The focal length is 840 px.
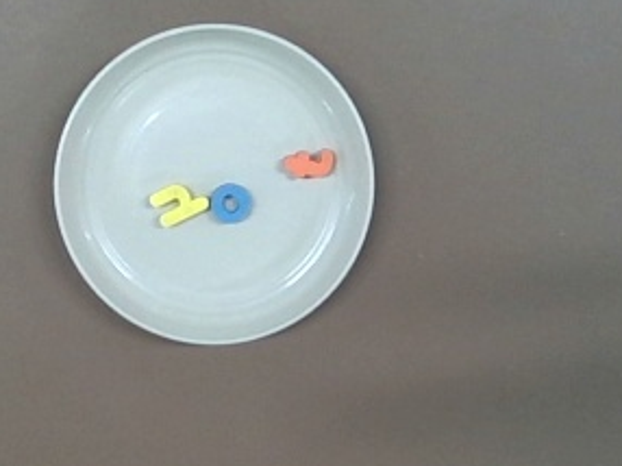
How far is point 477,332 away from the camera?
1.907 ft

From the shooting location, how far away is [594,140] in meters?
0.570

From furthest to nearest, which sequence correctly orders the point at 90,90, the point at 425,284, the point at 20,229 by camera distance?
1. the point at 425,284
2. the point at 20,229
3. the point at 90,90

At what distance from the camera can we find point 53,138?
1.734ft

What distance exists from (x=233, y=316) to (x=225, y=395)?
0.199 ft

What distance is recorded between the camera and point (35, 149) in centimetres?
52.8

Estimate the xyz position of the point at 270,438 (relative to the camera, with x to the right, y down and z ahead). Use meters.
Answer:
(-0.028, 0.143, 0.577)

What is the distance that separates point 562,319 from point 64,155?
0.345 m

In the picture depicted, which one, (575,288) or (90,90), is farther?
(575,288)

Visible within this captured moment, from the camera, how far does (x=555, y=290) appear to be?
58.3cm

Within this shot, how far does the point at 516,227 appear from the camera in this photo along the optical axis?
1.880 ft

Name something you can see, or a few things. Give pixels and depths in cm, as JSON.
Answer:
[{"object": "beige plate", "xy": [203, 94], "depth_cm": 53.0}]

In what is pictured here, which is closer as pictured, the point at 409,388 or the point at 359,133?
the point at 359,133

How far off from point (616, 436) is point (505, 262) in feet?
0.495

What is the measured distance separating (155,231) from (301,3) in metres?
0.169

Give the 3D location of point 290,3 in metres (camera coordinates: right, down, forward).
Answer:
(-0.014, -0.141, 0.534)

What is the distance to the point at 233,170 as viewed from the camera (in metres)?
0.540

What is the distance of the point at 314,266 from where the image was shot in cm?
54.8
